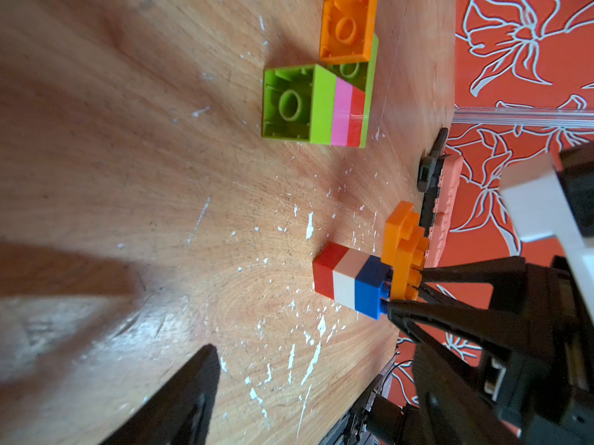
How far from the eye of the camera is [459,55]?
23.25 inches

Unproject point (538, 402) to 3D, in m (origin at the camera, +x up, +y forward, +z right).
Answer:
(-0.089, 0.125, 0.127)

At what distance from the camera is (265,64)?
0.126 meters

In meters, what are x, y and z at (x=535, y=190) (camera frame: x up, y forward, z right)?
(0.013, 0.104, 0.107)

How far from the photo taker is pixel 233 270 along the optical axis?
0.139 meters

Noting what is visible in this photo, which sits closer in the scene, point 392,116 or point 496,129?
point 392,116

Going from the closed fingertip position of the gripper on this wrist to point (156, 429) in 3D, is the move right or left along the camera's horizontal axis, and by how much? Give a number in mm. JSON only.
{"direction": "left", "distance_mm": 43}

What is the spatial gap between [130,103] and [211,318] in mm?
97

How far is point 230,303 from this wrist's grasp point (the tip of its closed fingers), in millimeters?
64

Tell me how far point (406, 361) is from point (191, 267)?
2.731ft

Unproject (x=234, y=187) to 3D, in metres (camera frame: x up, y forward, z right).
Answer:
(0.016, 0.127, -0.031)

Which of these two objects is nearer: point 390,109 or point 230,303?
point 230,303

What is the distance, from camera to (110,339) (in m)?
0.098

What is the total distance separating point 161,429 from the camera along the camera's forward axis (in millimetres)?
70

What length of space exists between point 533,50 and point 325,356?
29.55 inches

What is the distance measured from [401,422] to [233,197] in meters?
0.534

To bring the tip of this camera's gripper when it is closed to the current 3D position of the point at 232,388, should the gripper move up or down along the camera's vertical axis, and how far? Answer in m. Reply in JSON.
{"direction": "down", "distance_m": 0.048}

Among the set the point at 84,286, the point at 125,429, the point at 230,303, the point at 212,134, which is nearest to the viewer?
the point at 125,429

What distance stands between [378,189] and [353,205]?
70 mm

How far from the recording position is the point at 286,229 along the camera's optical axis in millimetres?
169

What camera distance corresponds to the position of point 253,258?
14.9 centimetres

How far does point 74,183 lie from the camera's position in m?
0.080

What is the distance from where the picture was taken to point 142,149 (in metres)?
0.092

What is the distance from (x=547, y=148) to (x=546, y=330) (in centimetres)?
83.3

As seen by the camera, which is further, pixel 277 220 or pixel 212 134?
pixel 277 220

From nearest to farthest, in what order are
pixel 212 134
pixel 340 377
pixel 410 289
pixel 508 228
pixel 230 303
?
pixel 212 134 → pixel 230 303 → pixel 410 289 → pixel 340 377 → pixel 508 228

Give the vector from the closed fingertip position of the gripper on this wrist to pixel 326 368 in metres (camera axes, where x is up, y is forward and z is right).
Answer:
(-0.106, 0.187, 0.027)
